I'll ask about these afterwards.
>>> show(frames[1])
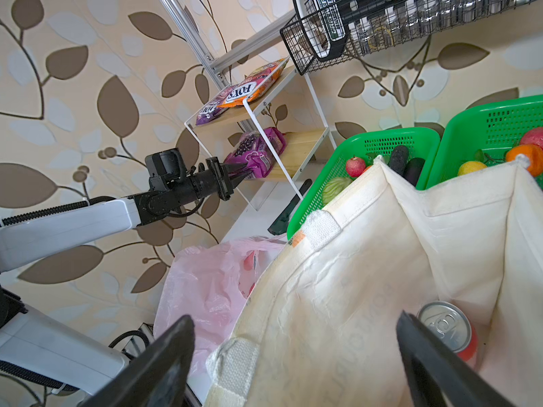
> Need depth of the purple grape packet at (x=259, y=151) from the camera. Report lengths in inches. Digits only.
24.5
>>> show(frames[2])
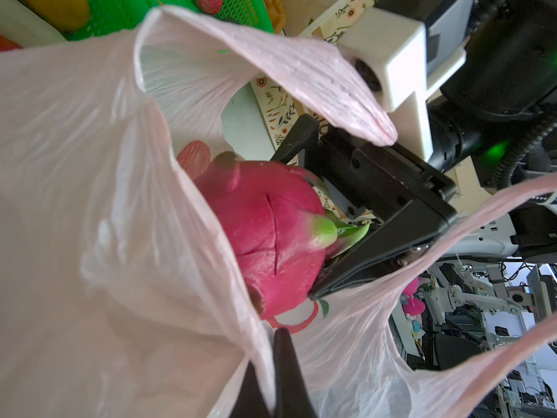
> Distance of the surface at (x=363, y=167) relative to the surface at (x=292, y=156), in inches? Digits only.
2.0
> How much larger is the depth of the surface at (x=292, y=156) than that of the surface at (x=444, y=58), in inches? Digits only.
3.1
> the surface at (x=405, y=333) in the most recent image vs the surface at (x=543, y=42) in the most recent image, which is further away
surface at (x=405, y=333) in the most recent image
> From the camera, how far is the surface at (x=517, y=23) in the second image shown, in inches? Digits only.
5.0
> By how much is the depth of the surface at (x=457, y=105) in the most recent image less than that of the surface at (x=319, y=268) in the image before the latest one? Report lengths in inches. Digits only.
4.4
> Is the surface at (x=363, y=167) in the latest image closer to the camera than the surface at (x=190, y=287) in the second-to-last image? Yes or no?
yes
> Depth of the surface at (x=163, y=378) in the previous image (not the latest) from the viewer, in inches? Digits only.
3.2
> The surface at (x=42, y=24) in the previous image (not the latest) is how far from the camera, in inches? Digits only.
23.3
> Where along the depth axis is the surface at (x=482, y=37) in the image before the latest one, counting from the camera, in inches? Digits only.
14.8
